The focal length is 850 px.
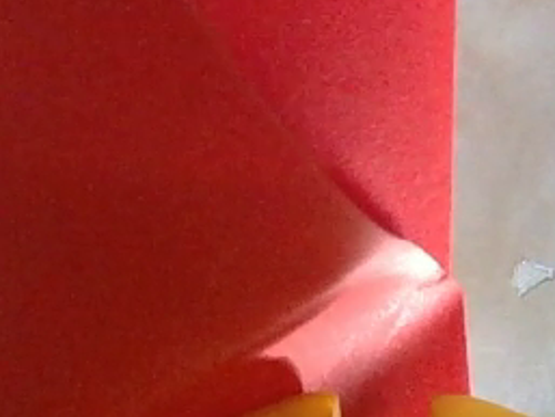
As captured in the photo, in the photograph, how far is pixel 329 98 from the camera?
8.6cm

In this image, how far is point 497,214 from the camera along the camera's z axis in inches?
4.67

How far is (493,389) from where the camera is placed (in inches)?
5.10

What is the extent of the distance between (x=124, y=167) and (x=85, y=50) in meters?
0.01

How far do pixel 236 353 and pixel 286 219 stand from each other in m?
0.01

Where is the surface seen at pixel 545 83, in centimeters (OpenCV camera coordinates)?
(3.9, -1.8, 11.9)

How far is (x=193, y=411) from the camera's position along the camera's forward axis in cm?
8.3

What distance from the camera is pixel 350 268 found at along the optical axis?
94 millimetres

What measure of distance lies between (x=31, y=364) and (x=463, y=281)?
64mm

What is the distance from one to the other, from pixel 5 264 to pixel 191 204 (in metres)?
0.02

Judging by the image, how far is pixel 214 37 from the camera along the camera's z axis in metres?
0.07

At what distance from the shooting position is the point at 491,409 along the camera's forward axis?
0.09m

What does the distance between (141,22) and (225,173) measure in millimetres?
16

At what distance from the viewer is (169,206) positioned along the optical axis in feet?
0.25

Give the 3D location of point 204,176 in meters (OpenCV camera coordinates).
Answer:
(-0.006, -0.003, 0.077)

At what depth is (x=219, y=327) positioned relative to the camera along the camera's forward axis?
83 millimetres

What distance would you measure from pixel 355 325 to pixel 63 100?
0.146 feet

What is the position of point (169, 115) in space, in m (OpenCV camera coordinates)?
(-0.009, -0.008, 0.073)
